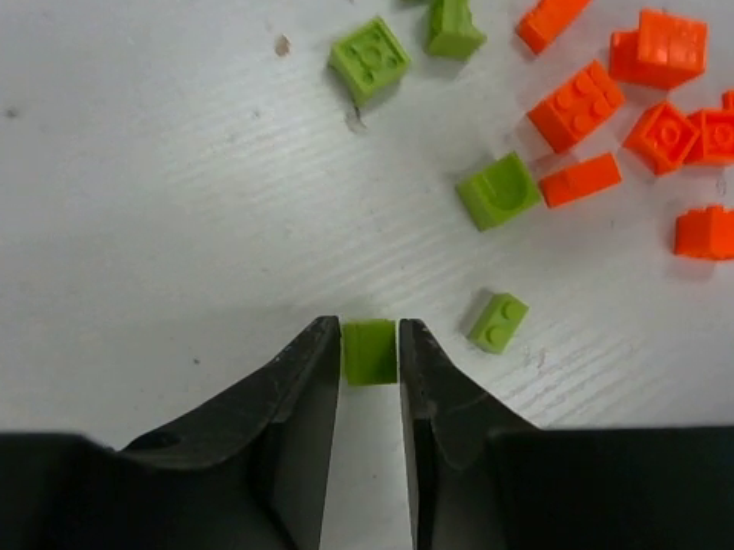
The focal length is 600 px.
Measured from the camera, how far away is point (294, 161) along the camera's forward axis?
0.537ft

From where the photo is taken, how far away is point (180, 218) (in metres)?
0.158

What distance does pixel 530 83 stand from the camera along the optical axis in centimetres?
17.7

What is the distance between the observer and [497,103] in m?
0.175

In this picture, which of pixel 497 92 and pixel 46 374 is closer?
pixel 46 374

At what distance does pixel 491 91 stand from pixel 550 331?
0.240ft

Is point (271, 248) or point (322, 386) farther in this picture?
point (271, 248)

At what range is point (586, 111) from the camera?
0.545 ft

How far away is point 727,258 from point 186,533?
0.582ft

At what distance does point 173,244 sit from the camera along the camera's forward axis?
6.19 inches

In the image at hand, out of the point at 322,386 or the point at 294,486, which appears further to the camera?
the point at 322,386

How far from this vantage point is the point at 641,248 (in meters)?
0.180

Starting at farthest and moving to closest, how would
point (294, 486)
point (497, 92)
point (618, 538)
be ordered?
point (497, 92) > point (294, 486) > point (618, 538)

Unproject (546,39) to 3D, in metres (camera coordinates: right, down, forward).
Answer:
(0.052, -0.069, 0.171)

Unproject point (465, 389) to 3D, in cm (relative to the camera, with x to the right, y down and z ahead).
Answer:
(1.6, 1.8, 9.6)

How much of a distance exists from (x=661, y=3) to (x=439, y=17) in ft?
0.266

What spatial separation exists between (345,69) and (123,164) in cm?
6.2

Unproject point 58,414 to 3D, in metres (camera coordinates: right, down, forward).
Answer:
(-0.075, 0.034, 0.150)

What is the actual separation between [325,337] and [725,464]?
101mm

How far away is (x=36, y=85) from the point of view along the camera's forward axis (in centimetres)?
15.4

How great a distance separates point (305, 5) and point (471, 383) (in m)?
0.120

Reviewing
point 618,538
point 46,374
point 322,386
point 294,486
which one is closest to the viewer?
point 618,538

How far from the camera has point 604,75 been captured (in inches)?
6.67
